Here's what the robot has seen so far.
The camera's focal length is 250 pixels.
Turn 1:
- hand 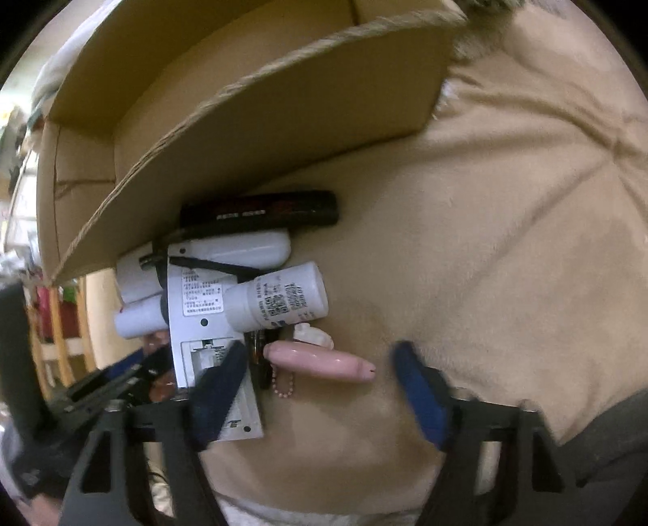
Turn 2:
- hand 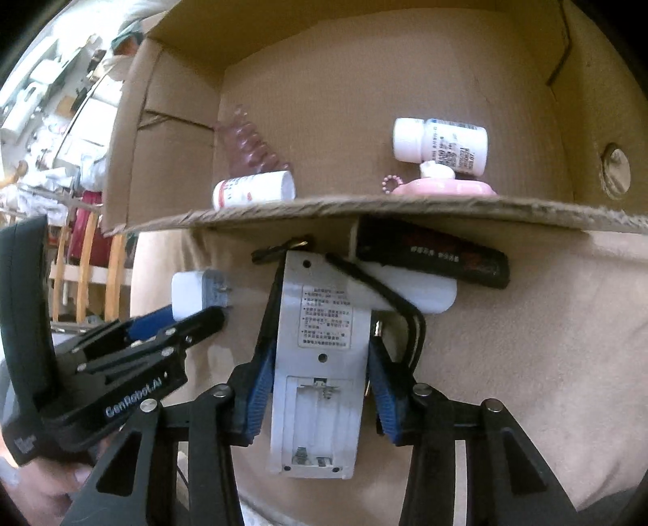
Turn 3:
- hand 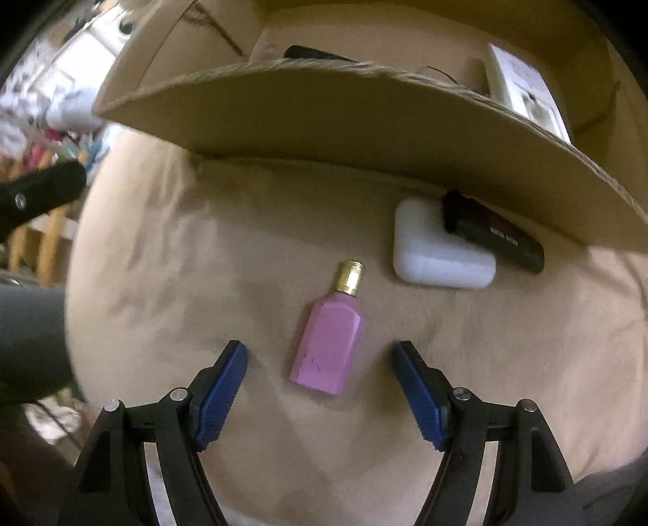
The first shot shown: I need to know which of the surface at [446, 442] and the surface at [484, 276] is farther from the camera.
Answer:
The surface at [484, 276]
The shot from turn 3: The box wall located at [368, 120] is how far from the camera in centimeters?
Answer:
6.2 centimetres
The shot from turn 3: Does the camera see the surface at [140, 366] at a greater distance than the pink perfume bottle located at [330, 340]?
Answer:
Yep
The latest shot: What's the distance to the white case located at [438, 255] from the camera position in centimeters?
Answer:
9.7 centimetres
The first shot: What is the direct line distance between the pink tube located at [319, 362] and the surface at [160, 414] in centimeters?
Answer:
6.7 centimetres
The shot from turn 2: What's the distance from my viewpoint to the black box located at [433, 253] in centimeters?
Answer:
9.7 centimetres
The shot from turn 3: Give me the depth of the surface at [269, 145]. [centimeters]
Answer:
10.6 centimetres
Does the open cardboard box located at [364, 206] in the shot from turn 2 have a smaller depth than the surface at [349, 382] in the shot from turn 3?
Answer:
Yep
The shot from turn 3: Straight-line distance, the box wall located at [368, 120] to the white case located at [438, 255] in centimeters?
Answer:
6.2 centimetres
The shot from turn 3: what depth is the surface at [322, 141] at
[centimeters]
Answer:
9.1 centimetres
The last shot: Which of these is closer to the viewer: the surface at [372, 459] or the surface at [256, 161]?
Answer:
The surface at [372, 459]
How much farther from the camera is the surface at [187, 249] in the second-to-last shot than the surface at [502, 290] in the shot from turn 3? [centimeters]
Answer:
9.7 centimetres
